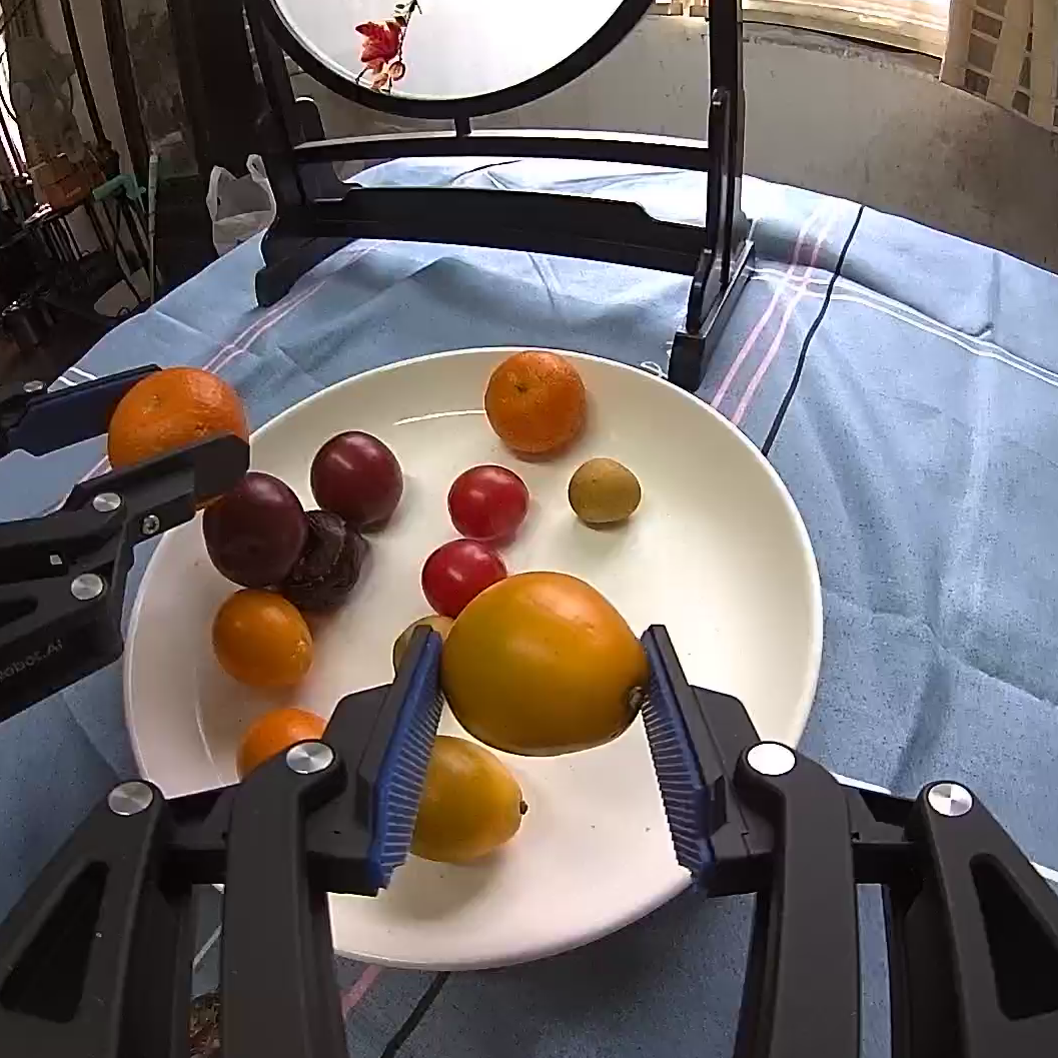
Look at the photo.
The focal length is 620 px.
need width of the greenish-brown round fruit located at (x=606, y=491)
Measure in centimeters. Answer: About 2.8 cm, judging by the image.
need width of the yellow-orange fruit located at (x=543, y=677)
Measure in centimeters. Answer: About 3.7 cm, judging by the image.
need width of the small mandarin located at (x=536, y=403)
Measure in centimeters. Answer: About 4.5 cm, judging by the image.
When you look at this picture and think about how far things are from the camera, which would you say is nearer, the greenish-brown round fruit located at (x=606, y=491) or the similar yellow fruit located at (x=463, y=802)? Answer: The similar yellow fruit is closer.
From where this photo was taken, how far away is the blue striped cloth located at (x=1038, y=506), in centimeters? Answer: Close to 22.9 cm.
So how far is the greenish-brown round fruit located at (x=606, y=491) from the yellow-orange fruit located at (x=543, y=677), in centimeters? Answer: Straight line: 13.9 cm.
